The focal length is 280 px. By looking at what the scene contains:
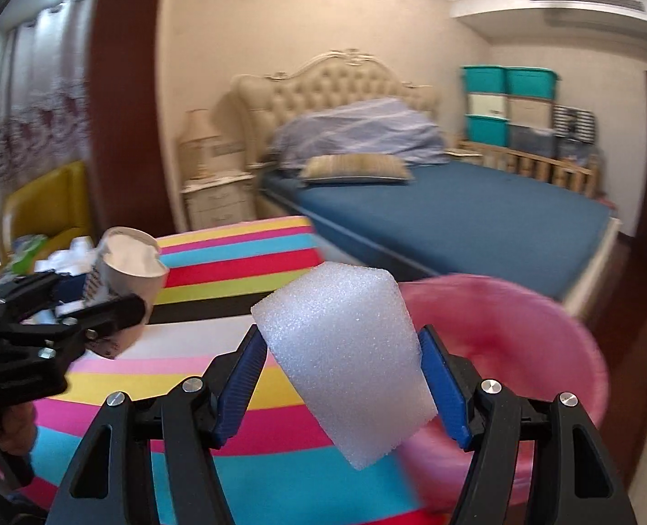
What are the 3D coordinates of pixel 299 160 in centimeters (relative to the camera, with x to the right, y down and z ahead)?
(-15.1, -62.4, 165.1)

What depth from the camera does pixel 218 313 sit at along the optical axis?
0.326 metres

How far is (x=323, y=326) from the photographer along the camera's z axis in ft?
0.355

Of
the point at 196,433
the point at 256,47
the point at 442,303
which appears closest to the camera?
the point at 196,433

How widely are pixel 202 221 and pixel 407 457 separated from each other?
1.804 m

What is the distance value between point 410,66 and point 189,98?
2.155 metres

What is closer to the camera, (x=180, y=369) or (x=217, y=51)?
(x=180, y=369)

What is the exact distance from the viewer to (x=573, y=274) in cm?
57.6

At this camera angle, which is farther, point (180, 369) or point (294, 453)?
point (180, 369)

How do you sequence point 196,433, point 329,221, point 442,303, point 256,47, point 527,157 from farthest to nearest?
point 527,157
point 256,47
point 329,221
point 442,303
point 196,433

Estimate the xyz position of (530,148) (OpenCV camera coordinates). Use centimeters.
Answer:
(213.9, -120.3, 217.5)

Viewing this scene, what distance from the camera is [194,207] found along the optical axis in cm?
164.7

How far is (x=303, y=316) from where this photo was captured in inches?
4.27

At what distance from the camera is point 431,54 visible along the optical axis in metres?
2.334

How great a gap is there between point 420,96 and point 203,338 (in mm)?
2949

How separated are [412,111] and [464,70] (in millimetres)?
1659

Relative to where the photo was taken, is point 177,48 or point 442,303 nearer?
point 442,303

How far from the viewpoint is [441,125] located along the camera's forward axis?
2.725 m

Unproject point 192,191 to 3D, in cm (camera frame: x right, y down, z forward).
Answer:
(-82.8, -44.5, 159.5)

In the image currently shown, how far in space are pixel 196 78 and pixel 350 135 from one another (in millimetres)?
1244

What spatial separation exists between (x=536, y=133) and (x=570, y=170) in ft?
1.764

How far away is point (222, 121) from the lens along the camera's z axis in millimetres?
1811

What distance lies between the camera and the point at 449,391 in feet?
0.254
